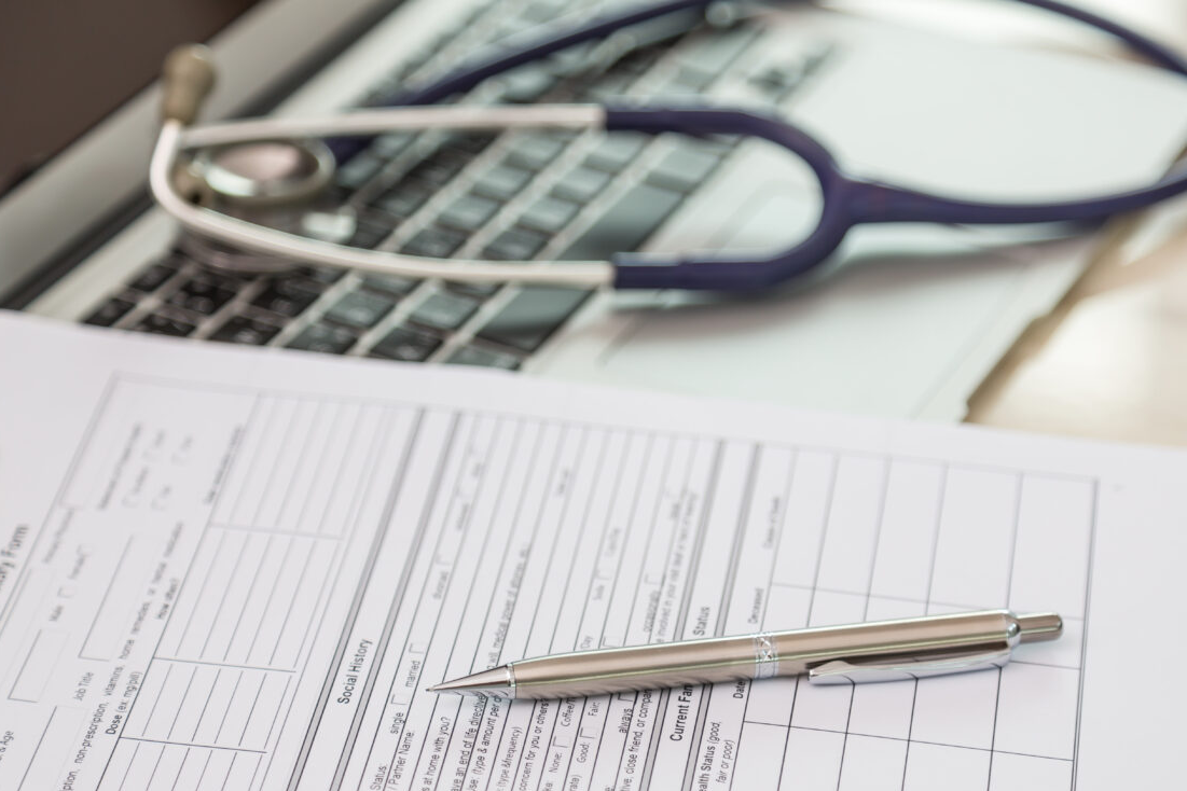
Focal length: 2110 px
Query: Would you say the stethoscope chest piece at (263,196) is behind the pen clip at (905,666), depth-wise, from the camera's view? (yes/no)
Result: Yes.
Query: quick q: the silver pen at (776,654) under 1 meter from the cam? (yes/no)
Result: Yes.
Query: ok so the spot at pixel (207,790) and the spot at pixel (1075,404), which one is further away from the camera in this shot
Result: spot at pixel (1075,404)
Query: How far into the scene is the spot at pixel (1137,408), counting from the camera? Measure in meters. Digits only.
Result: 0.537
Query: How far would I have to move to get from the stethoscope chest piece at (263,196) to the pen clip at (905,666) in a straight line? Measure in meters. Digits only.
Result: 0.236
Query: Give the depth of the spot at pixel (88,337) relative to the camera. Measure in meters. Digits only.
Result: 0.542
